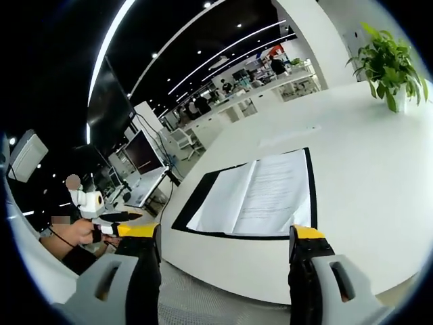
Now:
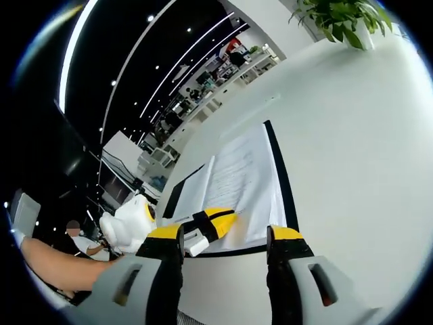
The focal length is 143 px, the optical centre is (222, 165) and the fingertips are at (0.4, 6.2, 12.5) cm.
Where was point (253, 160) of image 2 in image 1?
[293, 176]
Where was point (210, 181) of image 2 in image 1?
[253, 181]
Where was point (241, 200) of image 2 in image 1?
[280, 202]
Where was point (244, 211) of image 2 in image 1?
[282, 210]
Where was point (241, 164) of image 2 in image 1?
[282, 176]
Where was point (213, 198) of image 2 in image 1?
[254, 196]
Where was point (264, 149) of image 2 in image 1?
[302, 170]
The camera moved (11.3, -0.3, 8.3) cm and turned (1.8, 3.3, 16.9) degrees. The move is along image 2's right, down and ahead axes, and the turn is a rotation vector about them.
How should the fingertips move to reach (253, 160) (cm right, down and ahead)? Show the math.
In image 1: (293, 176)
Lens distortion: too large to triangulate
Depth ≈ 29.5 cm
Right of the camera ≈ 6.5 cm
Down from the camera ≈ -1.2 cm
Offset = (right, down, depth) - fingertips = (6.5, -1.2, 29.5) - (0.4, 6.2, 12.5) = (6.1, -7.4, 17.0) cm
Would closing now pinch that exact spot? no
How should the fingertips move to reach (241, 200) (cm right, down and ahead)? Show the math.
In image 1: (280, 202)
Lens distortion: too large to triangulate
Depth ≈ 24.1 cm
Right of the camera ≈ 3.4 cm
Down from the camera ≈ 6.0 cm
Offset = (right, down, depth) - fingertips = (3.4, 6.0, 24.1) - (0.4, 6.2, 12.5) = (3.0, -0.2, 11.6) cm
Would closing now pinch that exact spot? no
